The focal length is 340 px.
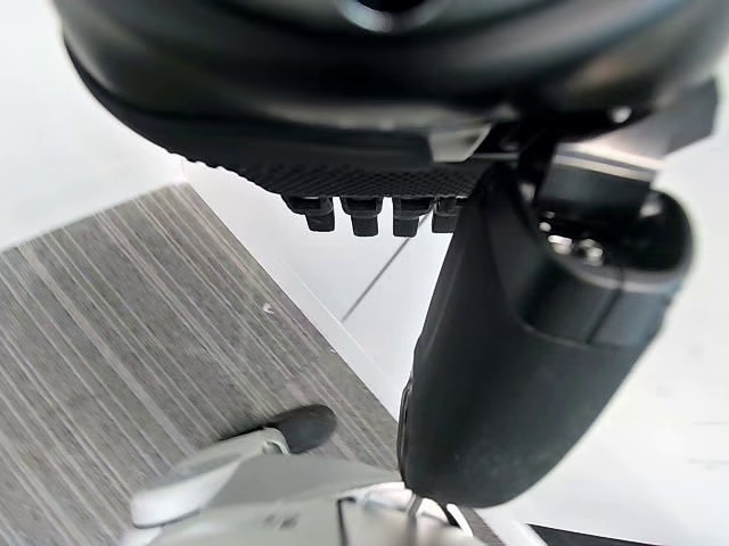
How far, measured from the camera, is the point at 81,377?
0.49 m

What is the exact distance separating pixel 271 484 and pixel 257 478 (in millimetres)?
13

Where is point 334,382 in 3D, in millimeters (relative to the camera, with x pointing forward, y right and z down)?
(633, -83, 172)

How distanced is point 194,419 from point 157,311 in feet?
0.61

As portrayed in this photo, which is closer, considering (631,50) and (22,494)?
(631,50)

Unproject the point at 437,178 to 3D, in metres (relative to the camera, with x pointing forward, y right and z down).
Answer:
(0.061, 0.011, -0.020)

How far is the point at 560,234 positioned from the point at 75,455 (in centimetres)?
64.1

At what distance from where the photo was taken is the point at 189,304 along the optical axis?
0.59 meters

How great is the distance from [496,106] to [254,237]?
2.025ft

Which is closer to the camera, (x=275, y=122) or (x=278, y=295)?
(x=275, y=122)

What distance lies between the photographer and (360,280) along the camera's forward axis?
0.46 m

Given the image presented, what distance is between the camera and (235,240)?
663mm

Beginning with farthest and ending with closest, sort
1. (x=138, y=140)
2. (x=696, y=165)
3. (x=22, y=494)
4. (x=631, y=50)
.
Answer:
(x=138, y=140) > (x=22, y=494) > (x=696, y=165) > (x=631, y=50)

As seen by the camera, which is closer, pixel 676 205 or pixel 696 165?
pixel 676 205

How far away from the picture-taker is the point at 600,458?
1.125 feet

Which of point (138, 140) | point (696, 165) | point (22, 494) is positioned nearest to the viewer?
point (696, 165)

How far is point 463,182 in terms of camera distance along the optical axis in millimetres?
63

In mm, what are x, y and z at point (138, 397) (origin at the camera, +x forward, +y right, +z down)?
(508, -359, 160)

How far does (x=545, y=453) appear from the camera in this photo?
0.06 metres

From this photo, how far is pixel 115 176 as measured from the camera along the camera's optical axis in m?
0.56

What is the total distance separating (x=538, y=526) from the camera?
50.4 centimetres

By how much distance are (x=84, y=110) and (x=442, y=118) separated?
1.967 feet

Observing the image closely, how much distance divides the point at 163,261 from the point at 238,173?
0.64 m
